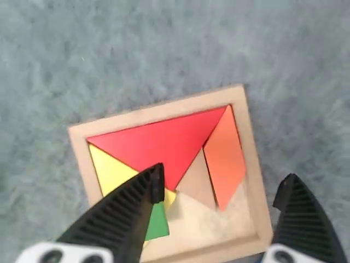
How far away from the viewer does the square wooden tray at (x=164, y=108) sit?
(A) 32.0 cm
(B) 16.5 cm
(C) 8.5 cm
B
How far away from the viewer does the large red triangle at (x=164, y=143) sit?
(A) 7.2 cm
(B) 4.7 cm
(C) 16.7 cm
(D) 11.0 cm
C
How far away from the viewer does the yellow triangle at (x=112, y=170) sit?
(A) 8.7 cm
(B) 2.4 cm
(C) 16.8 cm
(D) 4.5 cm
C
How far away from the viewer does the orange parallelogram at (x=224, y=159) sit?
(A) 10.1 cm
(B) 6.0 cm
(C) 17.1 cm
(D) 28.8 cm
C
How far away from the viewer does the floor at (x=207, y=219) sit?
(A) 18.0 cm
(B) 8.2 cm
A
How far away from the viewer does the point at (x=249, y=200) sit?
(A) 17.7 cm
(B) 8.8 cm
A
